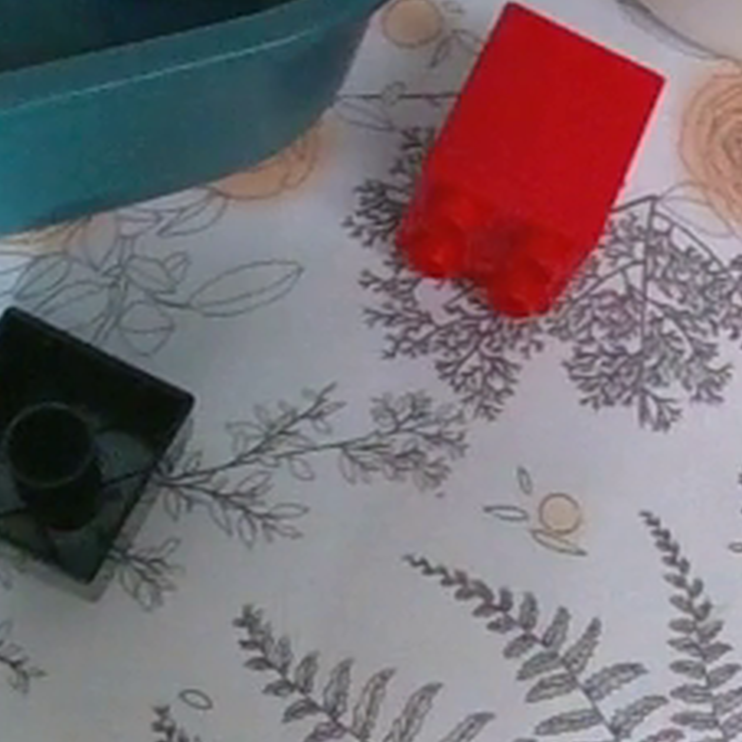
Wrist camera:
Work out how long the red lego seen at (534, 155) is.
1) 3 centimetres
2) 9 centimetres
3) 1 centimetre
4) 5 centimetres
4
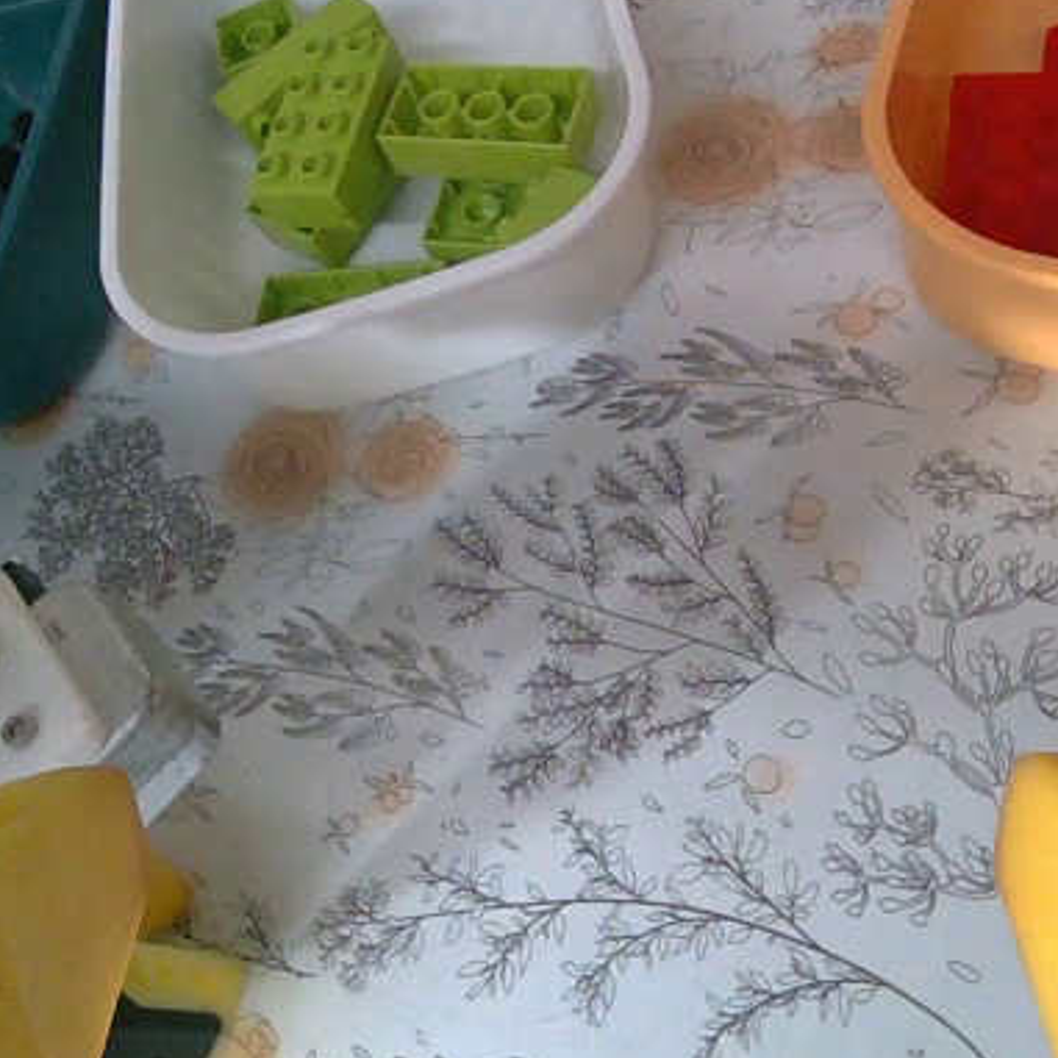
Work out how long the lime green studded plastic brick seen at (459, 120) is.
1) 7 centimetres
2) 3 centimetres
1
